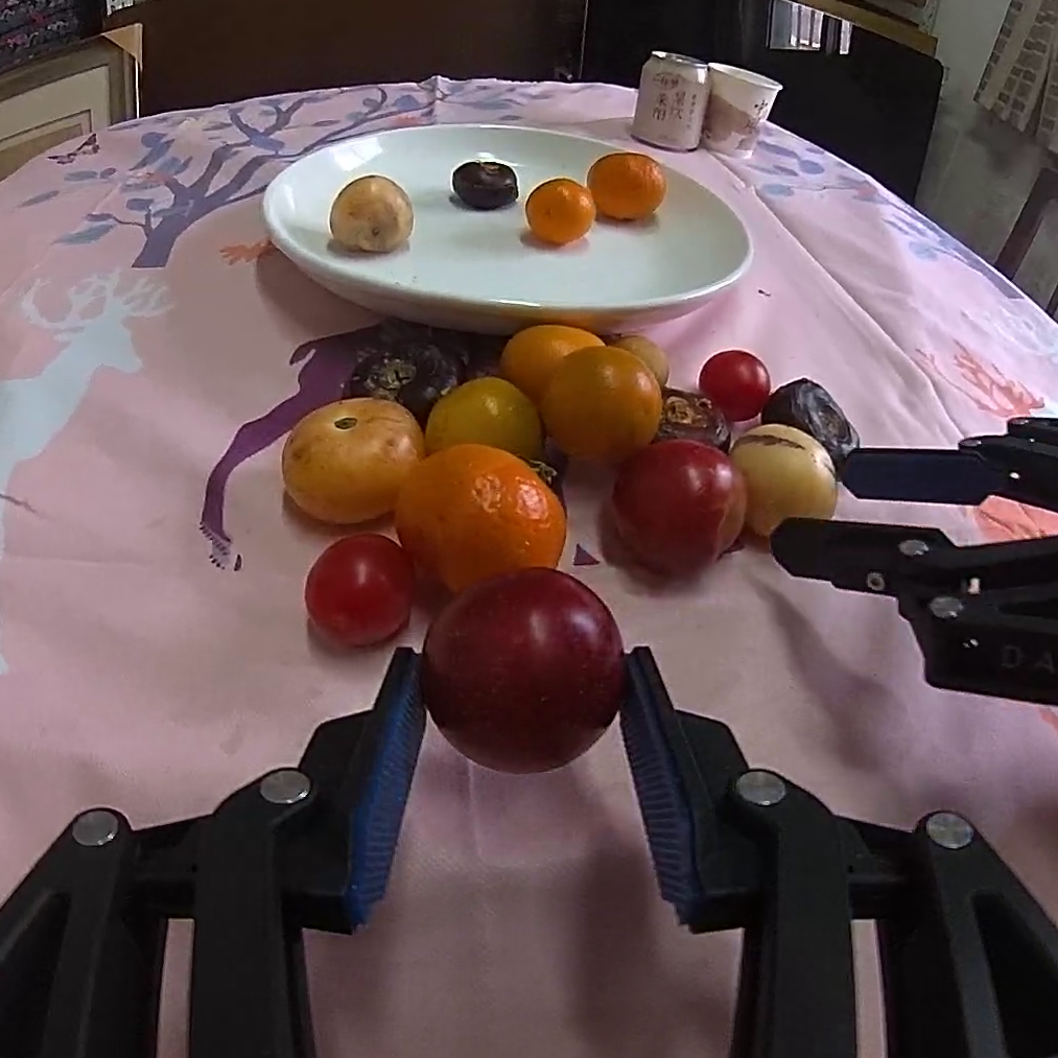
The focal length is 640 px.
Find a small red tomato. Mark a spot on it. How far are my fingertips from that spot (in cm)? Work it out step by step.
Where the fingertips would meet: at (519, 676), depth ≈ 13.1 cm
Small red tomato: at (360, 589), depth ≈ 15.5 cm
Forward = object depth − fingertip depth = 15.5 − 13.1 = 2.4 cm
Right of the fingertips ≈ -3.9 cm
Down from the fingertips ≈ -1.5 cm
Total distance = √(forward² + right² + down²) = √(2.4² + (-3.9)² + (-1.5)²) = 4.8 cm
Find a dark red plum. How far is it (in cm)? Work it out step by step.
Pixel: (522, 669)
Opposite edges: (423, 681), (624, 661)
Size in pixels = √((624 − 423)² + (681 − 661)²) = 202 px
True size ≈ 3.5 cm
Depth = focal length × true size / size in pixels = 640 × 3.5 / 202 = 11.1 cm
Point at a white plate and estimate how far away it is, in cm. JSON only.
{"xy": [635, 281], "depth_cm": 30.4}
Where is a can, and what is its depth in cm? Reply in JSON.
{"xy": [668, 100], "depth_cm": 47.9}
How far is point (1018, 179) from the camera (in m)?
1.07
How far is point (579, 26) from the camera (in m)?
1.03
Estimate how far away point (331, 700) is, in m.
0.15
